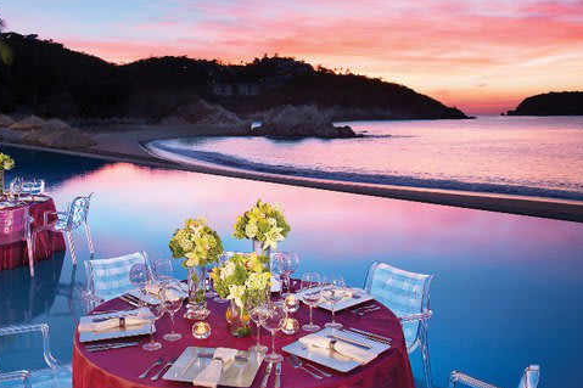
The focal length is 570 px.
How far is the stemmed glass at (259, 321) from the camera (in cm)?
216.2
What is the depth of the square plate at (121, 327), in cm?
234.4
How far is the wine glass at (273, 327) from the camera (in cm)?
214.3
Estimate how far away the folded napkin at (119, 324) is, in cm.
242.2
